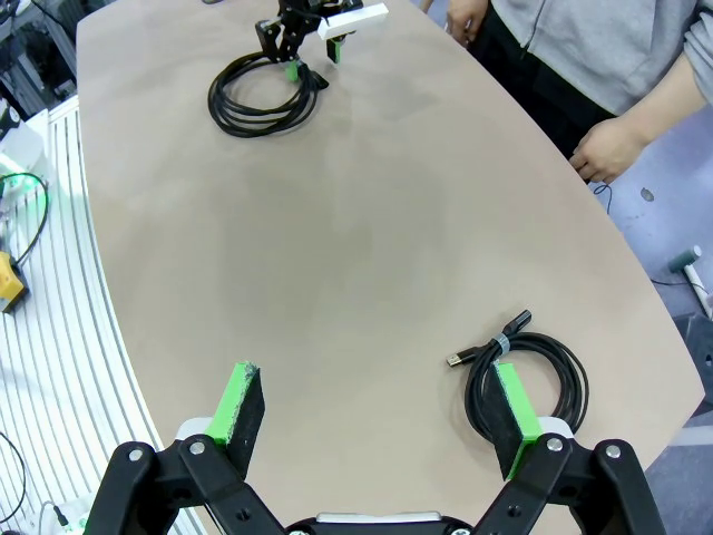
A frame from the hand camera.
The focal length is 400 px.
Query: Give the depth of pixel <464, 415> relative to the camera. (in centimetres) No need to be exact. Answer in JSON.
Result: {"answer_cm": 37}
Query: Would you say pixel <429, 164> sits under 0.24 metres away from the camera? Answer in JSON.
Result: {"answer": false}
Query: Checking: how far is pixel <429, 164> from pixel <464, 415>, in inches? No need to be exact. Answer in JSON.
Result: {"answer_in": 11}
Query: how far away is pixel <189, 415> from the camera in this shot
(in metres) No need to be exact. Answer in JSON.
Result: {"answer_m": 0.36}
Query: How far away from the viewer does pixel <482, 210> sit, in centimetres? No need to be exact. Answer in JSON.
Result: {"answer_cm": 45}
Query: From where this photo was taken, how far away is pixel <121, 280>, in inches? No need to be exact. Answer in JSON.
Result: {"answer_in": 16}
